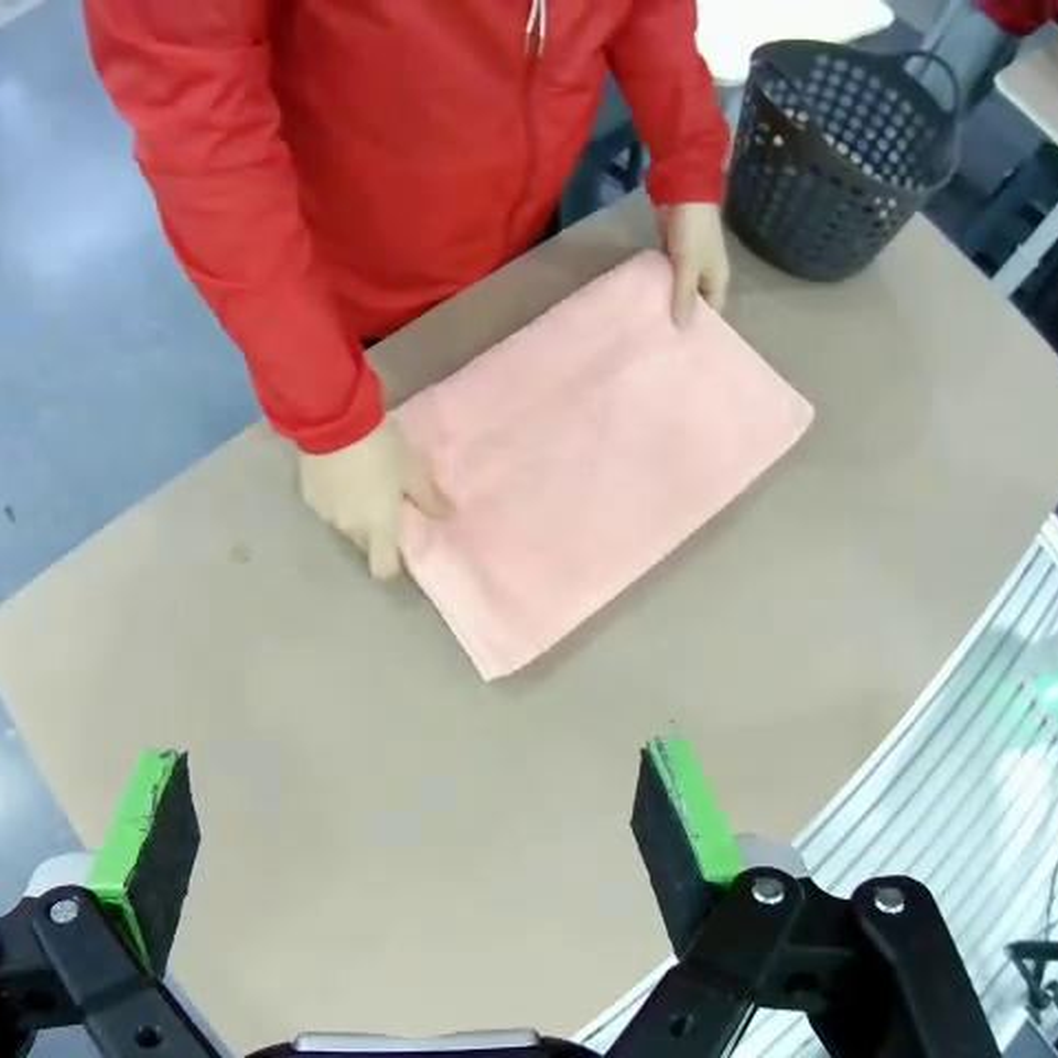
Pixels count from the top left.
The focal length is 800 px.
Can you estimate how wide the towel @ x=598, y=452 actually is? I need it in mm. roughly 247 mm
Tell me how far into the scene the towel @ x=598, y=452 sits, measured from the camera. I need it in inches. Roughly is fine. roughly 28 in
